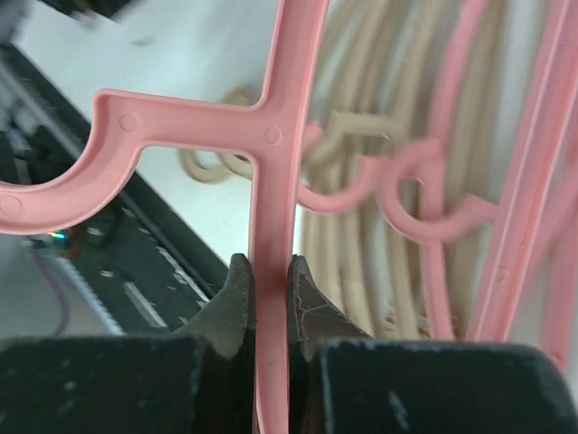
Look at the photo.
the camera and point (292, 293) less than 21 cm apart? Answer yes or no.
Yes
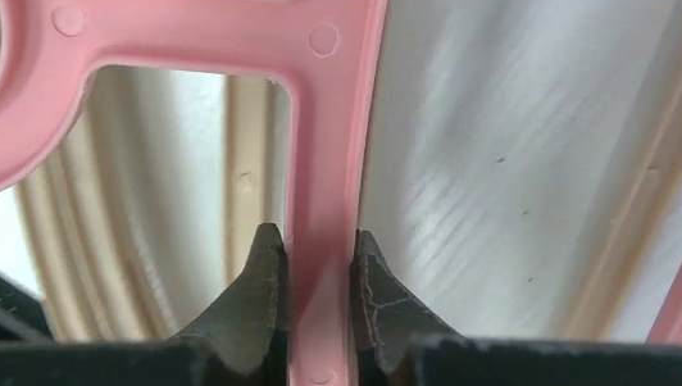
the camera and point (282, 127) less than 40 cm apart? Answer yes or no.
Yes
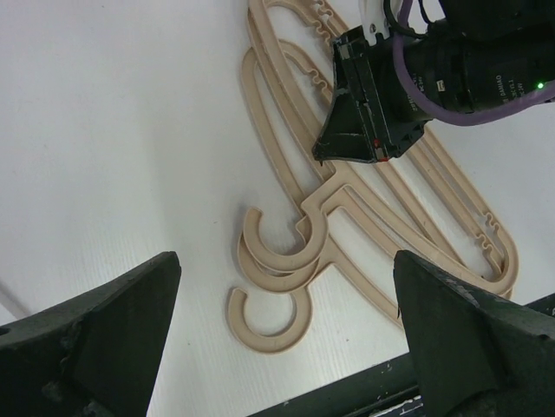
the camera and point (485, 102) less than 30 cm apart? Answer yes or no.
Yes
